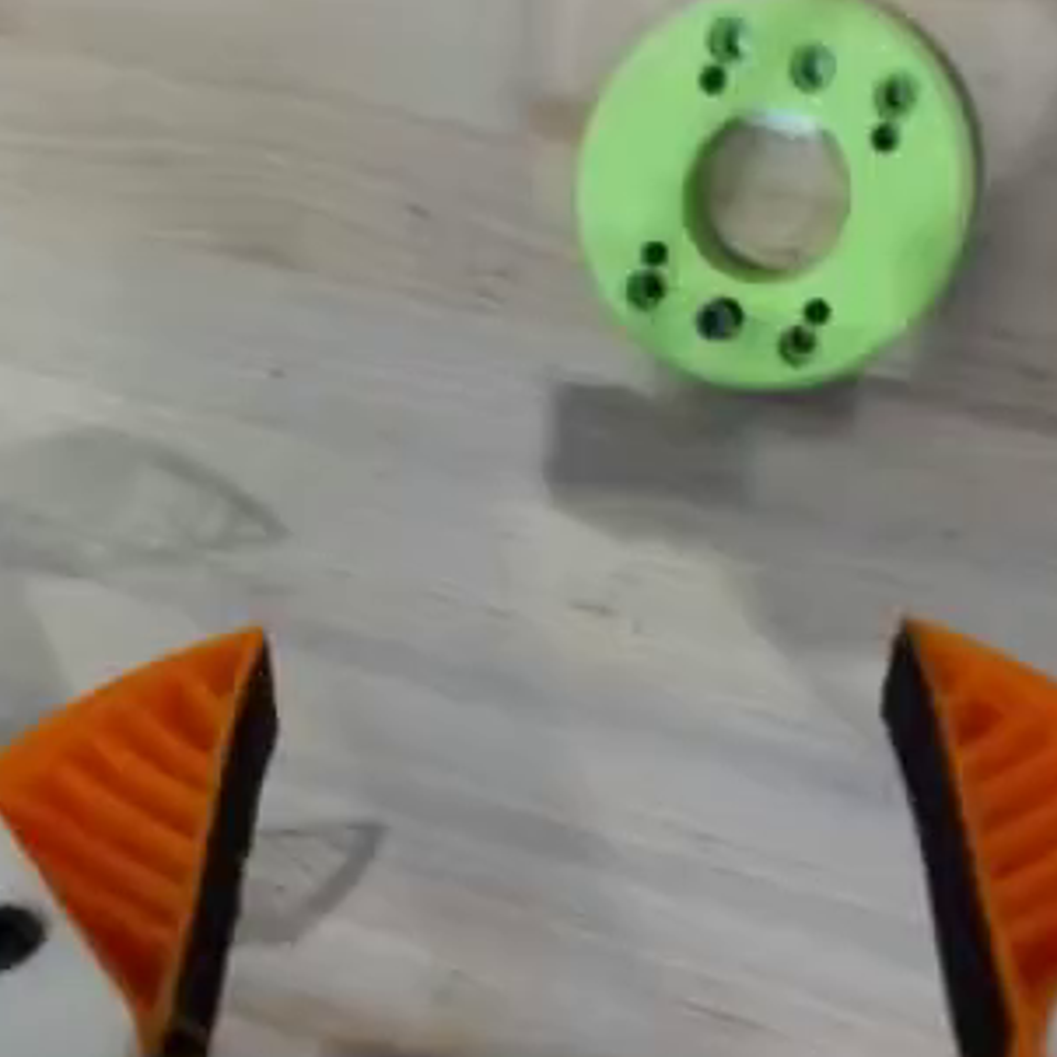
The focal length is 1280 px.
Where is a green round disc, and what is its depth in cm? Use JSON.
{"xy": [803, 61], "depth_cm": 28.4}
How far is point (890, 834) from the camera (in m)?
0.360
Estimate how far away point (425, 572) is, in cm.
37.1
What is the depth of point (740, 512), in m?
0.339
